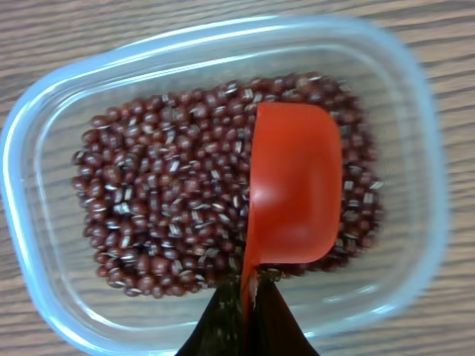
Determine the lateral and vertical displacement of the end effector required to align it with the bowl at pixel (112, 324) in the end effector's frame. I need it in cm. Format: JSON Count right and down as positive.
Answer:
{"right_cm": -8.8, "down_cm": 9.3}
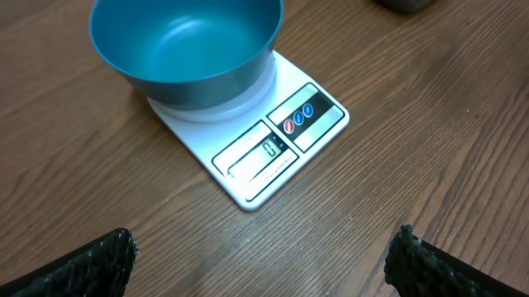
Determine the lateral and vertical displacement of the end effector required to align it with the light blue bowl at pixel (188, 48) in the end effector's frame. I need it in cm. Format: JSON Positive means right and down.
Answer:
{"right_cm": -8.5, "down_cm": -4.3}
